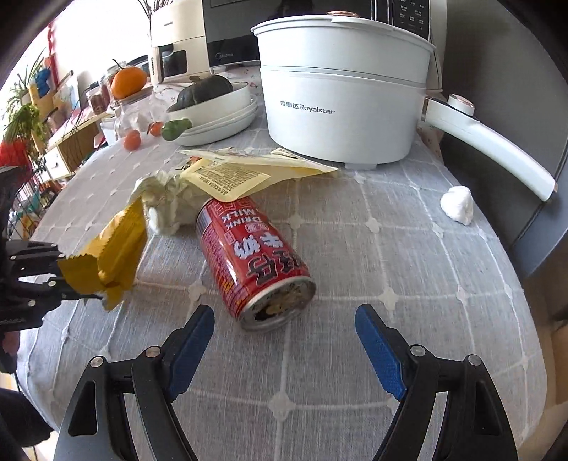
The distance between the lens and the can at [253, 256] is 0.11 meters.
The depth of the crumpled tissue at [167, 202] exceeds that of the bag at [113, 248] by 0.05 meters.
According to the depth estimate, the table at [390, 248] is 0.17 meters from the camera.
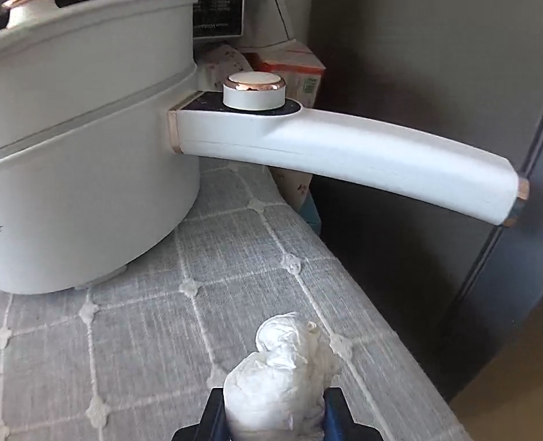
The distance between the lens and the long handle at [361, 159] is 0.18 meters.
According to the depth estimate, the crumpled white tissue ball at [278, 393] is 0.10 meters from the camera.
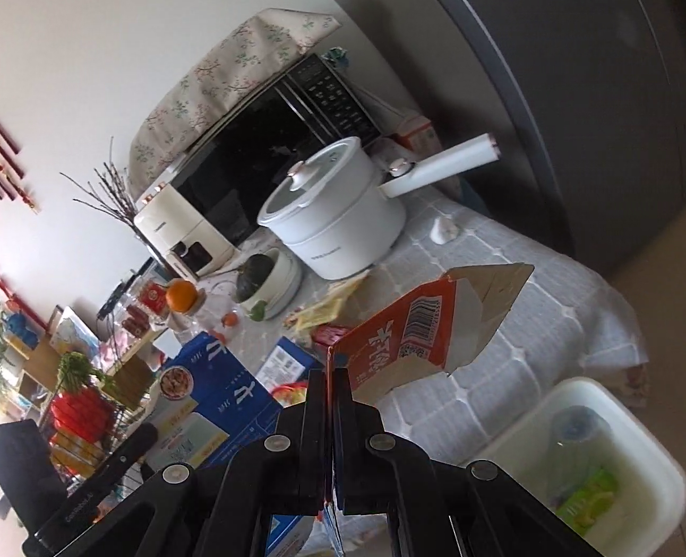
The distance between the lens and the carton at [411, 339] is 0.15 meters.
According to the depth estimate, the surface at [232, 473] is 0.06 meters from the camera.
